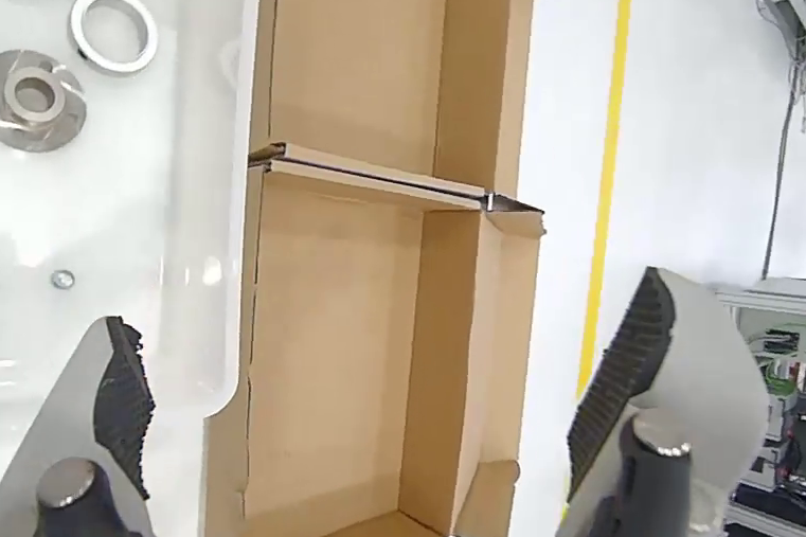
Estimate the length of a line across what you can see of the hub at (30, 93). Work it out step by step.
Actual span ≈ 5.8 cm
Endpoints: (30, 50), (30, 151)
Apparent span = 151 − 50 = 101 px
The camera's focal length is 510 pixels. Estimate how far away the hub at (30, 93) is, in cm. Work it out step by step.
Depth = focal length × actual span ÷ apparent span = 510 × 5.8 ÷ 101 = 29.3 cm
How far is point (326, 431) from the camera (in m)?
0.453
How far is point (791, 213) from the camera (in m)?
3.633
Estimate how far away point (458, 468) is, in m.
0.474
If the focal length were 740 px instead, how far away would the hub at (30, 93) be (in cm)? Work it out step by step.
Depth = focal length × actual span ÷ apparent span = 740 × 5.8 ÷ 101 = 42.5 cm
